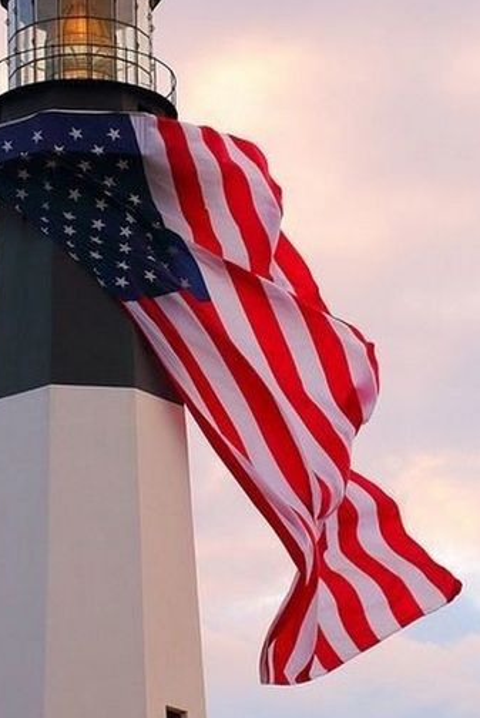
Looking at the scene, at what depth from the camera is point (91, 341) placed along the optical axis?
137ft

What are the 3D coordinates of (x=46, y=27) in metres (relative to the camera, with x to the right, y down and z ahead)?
(-2.64, -4.51, 43.87)

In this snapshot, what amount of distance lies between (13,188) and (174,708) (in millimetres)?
7184

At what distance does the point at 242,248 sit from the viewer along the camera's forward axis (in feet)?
139

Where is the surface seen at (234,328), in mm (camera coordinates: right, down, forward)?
(-75, -400, 42123)

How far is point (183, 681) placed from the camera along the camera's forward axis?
135 ft

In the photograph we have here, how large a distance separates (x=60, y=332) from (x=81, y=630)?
3985 millimetres

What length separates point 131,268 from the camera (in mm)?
42145

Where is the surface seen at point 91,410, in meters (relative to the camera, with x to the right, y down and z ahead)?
(-1.91, 0.67, 41.50)

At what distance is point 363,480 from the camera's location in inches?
1699

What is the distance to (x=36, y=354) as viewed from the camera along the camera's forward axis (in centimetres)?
4177

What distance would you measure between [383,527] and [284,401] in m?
2.35

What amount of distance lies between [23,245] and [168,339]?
7.70ft

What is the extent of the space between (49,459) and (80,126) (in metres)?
4.38

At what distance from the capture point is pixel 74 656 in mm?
40300

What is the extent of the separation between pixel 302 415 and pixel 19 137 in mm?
5176

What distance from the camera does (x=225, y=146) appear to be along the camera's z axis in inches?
1675

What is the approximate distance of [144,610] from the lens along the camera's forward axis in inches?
1601
